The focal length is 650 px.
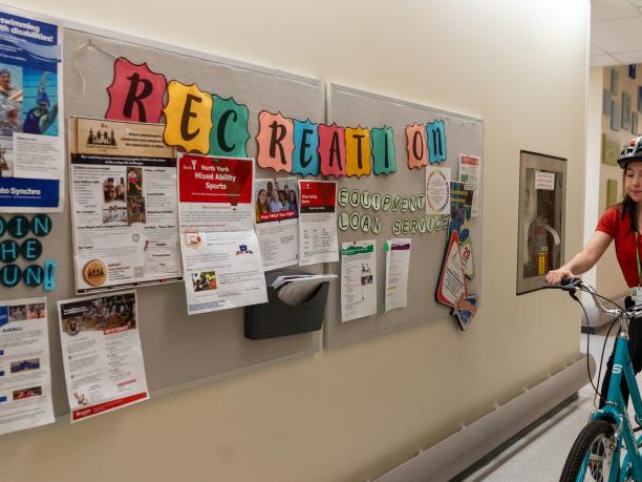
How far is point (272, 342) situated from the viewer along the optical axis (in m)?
2.20

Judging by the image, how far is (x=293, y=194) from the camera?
2216mm

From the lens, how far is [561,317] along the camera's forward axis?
4425 mm

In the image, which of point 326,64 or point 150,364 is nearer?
point 150,364

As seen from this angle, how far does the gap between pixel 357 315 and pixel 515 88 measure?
6.14 feet

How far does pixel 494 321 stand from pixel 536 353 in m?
0.72

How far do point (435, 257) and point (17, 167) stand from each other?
1943 millimetres

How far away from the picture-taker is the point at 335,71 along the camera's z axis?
2404mm

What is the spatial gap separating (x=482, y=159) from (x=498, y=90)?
451mm

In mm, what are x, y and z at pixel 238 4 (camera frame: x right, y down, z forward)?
(-252, -727, 2019)

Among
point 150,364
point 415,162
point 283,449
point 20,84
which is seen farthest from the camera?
point 415,162

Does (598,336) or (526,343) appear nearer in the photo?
(526,343)

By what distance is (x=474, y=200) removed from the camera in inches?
129

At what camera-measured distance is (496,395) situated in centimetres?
364

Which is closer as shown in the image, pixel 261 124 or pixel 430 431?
pixel 261 124

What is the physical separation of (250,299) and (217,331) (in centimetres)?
14

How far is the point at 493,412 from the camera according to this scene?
3.43 metres

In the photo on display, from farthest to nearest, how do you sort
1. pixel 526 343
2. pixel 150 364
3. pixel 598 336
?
1. pixel 598 336
2. pixel 526 343
3. pixel 150 364

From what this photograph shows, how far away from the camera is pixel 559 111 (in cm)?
417

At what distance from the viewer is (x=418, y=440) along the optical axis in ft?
9.77

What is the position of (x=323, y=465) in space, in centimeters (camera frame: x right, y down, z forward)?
(1, 85, 247)

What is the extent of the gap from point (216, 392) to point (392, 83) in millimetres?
1452

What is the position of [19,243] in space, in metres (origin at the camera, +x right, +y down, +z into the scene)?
(-0.69, 0.00, 1.54)
